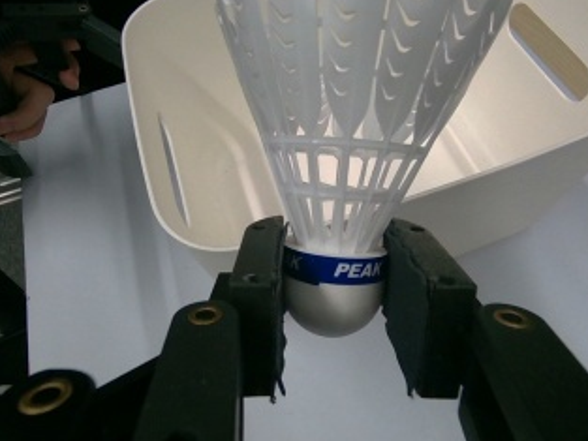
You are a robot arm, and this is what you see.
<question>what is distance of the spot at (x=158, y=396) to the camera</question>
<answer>~2.0 inches</answer>
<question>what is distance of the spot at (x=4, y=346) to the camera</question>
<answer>~19.0 inches</answer>
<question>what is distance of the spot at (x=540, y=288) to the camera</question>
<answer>~11.6 inches</answer>
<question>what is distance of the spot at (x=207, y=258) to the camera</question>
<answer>~6.9 inches</answer>
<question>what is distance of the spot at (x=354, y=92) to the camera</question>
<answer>~2.4 inches</answer>
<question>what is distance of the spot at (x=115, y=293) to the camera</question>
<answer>~12.5 inches</answer>
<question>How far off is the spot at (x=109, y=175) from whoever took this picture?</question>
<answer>~14.4 inches</answer>
